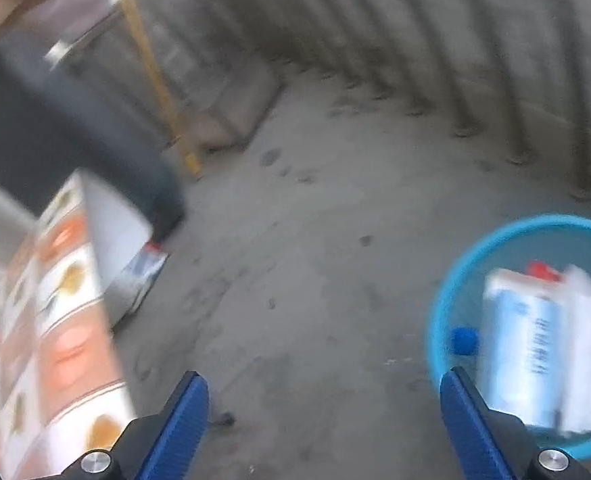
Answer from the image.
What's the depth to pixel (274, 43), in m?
around 1.32m
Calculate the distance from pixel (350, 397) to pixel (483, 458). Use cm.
around 59cm
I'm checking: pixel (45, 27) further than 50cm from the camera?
yes
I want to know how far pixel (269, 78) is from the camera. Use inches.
around 51in
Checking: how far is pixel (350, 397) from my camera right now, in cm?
around 63cm
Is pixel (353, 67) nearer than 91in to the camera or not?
yes
